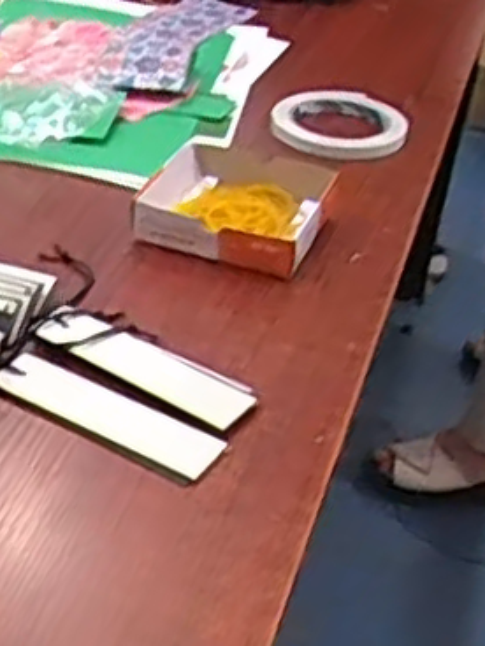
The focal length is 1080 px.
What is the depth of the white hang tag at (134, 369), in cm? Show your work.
Opposite edges: (44, 322), (241, 419)
True size ≈ 11.8 cm
Size in pixels = sqrt((241 - 44)^2 + (419 - 322)^2) = 220 px
Depth = focal length * true size / size in pixels = 1080 * 11.8 / 220 = 57.9 cm
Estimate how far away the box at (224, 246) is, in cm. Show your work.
Opposite edges: (147, 182), (321, 227)
True size ≈ 12.1 cm
Size in pixels = sqrt((321 - 147)^2 + (227 - 182)^2) = 180 px
Depth = focal length * true size / size in pixels = 1080 * 12.1 / 180 = 72.6 cm
